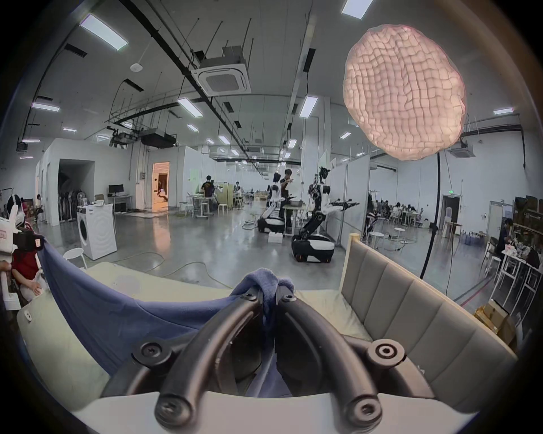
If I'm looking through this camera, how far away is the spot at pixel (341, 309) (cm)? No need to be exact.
74cm
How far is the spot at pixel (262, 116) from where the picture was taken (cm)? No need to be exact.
590cm
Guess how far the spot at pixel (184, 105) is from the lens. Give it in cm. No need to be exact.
321cm
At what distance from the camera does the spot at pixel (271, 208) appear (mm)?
4100mm
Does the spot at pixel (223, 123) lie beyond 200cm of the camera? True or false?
true
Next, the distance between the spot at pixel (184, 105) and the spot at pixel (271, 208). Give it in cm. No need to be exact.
372cm
